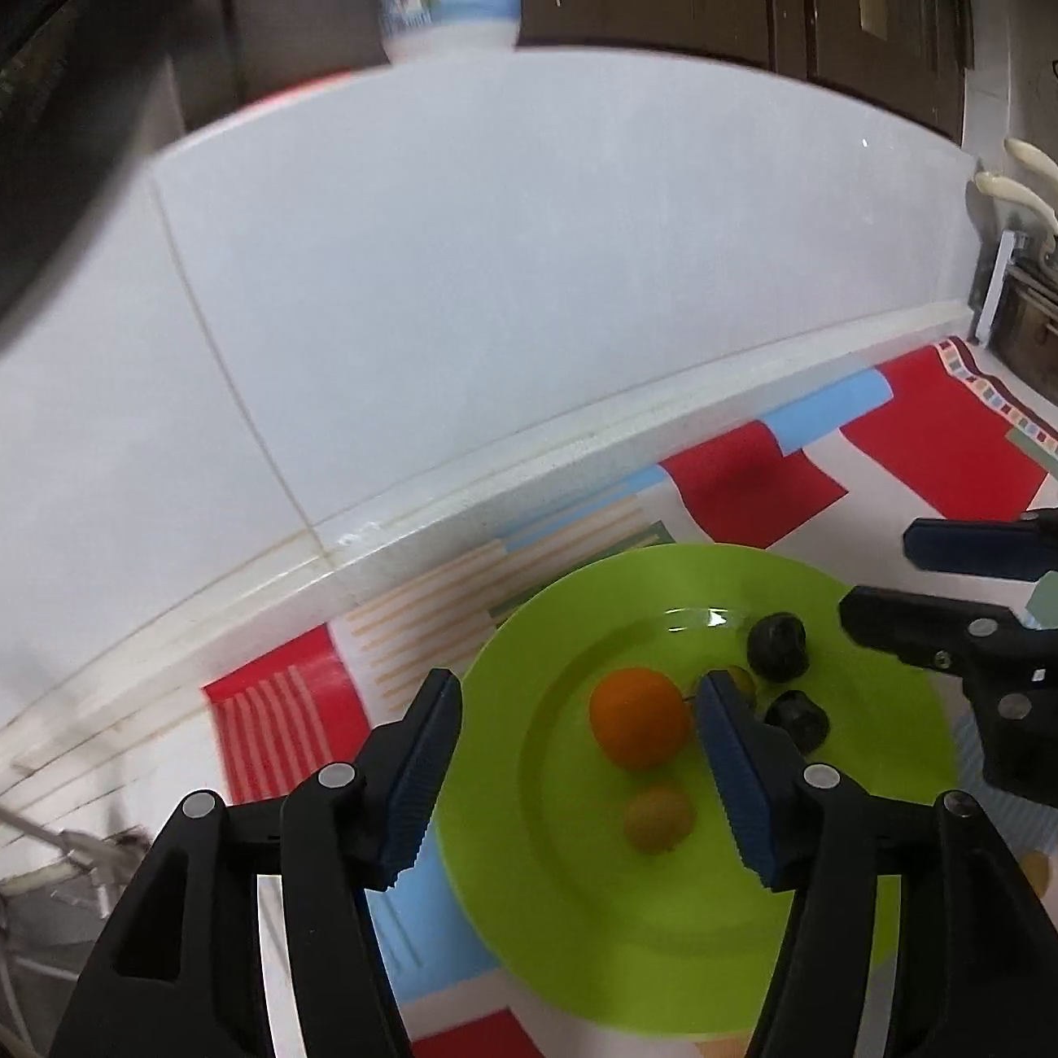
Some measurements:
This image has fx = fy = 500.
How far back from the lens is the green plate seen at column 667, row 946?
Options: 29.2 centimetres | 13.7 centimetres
13.7 centimetres

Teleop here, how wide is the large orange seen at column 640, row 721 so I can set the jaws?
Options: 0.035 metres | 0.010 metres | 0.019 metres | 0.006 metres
0.035 metres

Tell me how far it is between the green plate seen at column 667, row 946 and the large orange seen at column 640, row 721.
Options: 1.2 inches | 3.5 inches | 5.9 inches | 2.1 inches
3.5 inches

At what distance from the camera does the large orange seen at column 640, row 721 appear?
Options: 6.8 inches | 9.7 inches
6.8 inches

